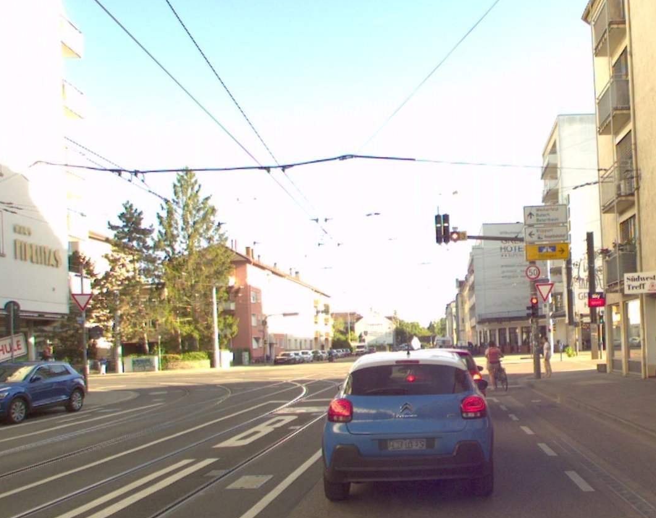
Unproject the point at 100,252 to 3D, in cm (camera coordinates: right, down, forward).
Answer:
(-2396, -18, 7512)

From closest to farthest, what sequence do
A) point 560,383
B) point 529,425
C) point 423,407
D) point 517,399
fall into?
point 423,407
point 529,425
point 517,399
point 560,383

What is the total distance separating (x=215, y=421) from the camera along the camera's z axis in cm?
1342

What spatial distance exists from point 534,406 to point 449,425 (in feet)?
29.3

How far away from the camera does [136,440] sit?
1120 centimetres

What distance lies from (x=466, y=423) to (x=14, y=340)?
2463cm

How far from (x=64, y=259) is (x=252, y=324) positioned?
47571mm

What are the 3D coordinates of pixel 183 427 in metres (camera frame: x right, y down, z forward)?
(-2.75, 3.39, 12.69)

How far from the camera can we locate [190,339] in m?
67.7

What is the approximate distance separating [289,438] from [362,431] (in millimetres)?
4994

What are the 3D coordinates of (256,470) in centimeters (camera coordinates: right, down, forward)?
(-85, 264, 770)

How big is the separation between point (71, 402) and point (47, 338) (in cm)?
4832

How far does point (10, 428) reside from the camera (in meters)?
16.2

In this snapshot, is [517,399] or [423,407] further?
[517,399]

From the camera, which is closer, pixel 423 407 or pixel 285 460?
pixel 423 407

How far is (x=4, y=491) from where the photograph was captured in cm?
759

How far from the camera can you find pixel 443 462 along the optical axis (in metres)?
5.30

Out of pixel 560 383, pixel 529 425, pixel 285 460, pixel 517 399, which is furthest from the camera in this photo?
pixel 560 383

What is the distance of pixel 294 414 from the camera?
45.6ft

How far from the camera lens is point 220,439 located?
35.0ft

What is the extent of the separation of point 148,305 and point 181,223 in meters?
9.79

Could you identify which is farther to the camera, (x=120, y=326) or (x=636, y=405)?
(x=120, y=326)

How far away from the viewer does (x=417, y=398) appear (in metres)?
5.59
